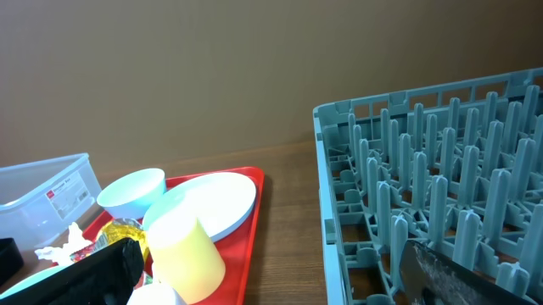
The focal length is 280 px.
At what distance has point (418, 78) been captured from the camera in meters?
0.55

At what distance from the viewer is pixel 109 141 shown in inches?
26.79

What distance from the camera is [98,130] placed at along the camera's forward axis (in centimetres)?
67.0

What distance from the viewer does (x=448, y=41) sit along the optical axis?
51.1 cm

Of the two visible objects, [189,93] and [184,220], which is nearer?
[184,220]

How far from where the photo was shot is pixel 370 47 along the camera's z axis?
1.739 feet

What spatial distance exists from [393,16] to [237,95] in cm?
33.5

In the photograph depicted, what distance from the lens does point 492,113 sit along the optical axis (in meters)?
0.41

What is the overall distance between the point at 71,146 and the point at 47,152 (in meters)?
0.08

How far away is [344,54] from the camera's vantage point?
54.1cm

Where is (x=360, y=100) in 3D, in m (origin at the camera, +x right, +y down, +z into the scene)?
(0.159, -0.089, 0.478)

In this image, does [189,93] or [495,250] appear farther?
[189,93]

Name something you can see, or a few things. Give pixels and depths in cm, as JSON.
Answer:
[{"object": "small red-and-white sticker", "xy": [66, 196], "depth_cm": 49.6}]

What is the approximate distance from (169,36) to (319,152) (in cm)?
41.4

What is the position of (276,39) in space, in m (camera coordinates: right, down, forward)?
(0.015, -0.221, 0.540)

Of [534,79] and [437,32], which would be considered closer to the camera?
[534,79]

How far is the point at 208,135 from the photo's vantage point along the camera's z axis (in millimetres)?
647
